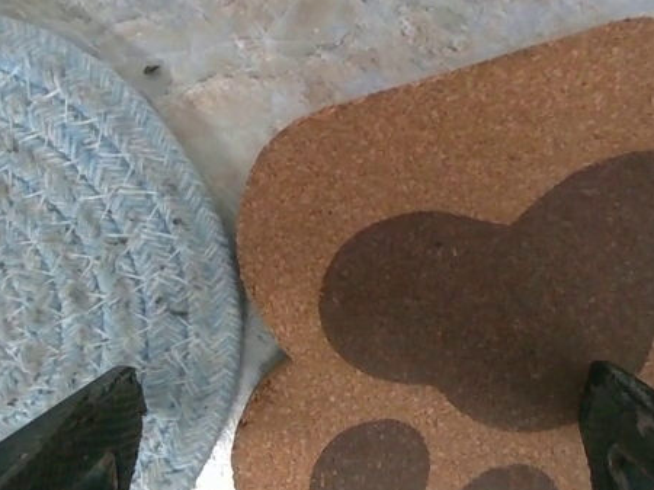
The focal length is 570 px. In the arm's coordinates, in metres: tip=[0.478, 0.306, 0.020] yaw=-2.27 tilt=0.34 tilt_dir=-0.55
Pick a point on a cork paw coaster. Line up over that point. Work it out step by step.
Cork paw coaster: pixel (519, 316)
Spot straight below the gripper: (363, 378)
Error right in the picture ≈ 0.027 m
Error up in the picture ≈ 0.011 m
Picture right, in the arm's axes = (cos(yaw), sin(yaw)) = (cos(-2.27), sin(-2.27)) = (-0.644, -0.765)
Picture up, in the arm's axes = (-sin(yaw), cos(yaw)) = (0.765, -0.644)
Move = error right * picture right + error up * picture up = 0.027 * (-0.644, -0.765) + 0.011 * (0.765, -0.644) = (-0.009, -0.028) m
Goal = tip + move = (0.478, 0.306) + (-0.009, -0.028) = (0.469, 0.278) m
Length of the move = sqrt((-0.009)^2 + (-0.028)^2) = 0.029 m
Lined up before the move (within 0.02 m)? 0.029 >= 0.02, so no
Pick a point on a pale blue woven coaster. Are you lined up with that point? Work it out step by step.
Pale blue woven coaster: pixel (25, 260)
Spot straight below the gripper: (363, 378)
Error right in the picture ≈ -0.064 m
Error up in the picture ≈ 0.020 m
Picture right, in the arm's axes = (cos(yaw), sin(yaw)) = (cos(-2.27), sin(-2.27)) = (-0.644, -0.765)
Picture up, in the arm's axes = (-sin(yaw), cos(yaw)) = (0.765, -0.644)
Move = error right * picture right + error up * picture up = -0.064 * (-0.644, -0.765) + 0.020 * (0.765, -0.644) = (0.057, 0.036) m
Goal = tip + move = (0.478, 0.306) + (0.057, 0.036) = (0.535, 0.342) m
Length of the move = sqrt(0.057^2 + 0.036^2) = 0.067 m
Lined up (within 0.02 m)? 0.067 >= 0.02, so no
